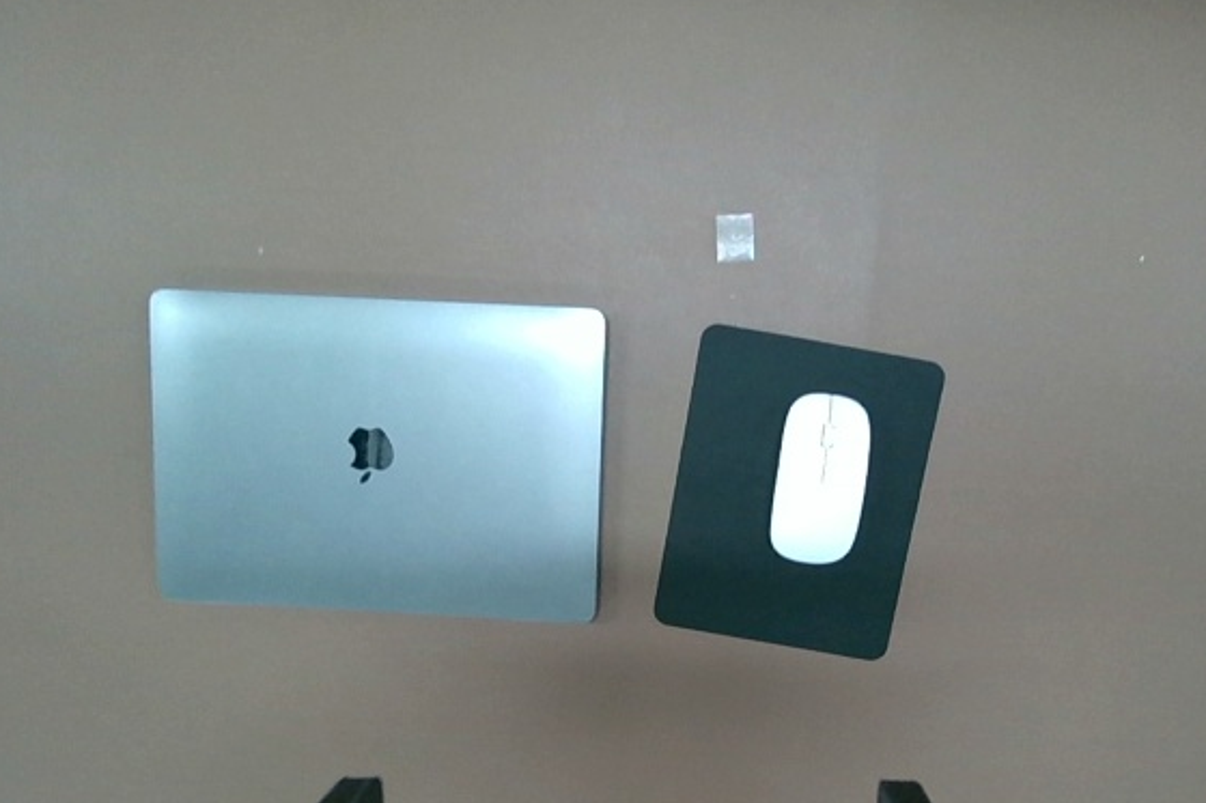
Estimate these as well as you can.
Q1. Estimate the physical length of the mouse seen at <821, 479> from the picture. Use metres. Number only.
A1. 0.113

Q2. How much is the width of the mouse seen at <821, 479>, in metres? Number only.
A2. 0.058

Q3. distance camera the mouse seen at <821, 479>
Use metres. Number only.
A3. 0.563

